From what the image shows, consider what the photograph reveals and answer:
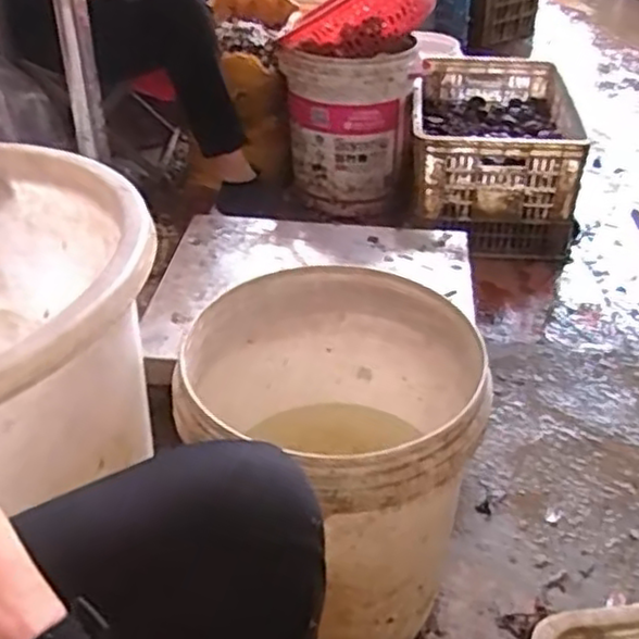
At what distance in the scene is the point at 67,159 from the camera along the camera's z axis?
2.571 feet

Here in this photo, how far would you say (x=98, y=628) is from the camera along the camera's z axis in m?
0.36

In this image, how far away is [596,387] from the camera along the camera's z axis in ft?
4.11

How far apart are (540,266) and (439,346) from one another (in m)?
0.79

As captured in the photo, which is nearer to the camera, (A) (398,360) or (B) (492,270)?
(A) (398,360)

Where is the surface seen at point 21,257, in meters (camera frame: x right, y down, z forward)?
(-0.341, -0.073, 0.890)

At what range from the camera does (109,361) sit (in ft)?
2.18

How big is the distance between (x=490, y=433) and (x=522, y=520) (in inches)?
6.35

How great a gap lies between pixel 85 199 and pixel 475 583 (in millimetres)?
654

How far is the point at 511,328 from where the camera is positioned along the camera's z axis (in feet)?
4.53

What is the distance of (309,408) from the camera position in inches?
39.67

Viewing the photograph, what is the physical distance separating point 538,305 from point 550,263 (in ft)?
0.54

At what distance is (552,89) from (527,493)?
3.658ft

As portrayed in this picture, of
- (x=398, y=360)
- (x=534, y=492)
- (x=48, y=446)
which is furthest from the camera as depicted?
(x=534, y=492)

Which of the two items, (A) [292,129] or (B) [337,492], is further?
(A) [292,129]

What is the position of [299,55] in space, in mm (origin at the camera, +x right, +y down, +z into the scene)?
(-40, -550, 1551)

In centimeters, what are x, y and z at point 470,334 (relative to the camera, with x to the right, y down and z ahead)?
(16.7, 1.6, 81.5)

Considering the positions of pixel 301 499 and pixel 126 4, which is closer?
pixel 301 499

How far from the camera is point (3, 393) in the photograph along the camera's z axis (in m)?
0.53

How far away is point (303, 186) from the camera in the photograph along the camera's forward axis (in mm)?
1730

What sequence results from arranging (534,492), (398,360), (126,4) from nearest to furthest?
(398,360) < (534,492) < (126,4)

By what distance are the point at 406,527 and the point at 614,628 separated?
20.5cm

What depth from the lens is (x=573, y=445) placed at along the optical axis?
3.754ft
